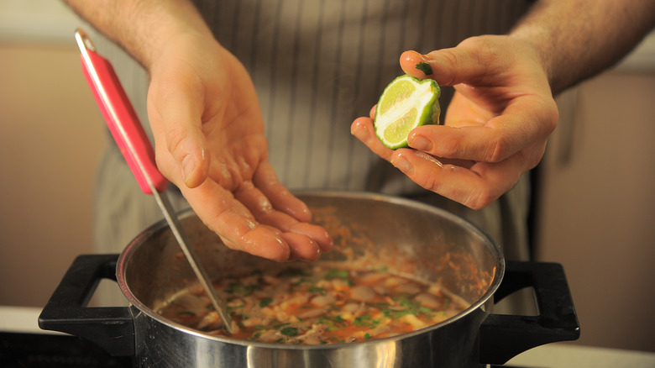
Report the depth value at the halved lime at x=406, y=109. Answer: 61.3 cm
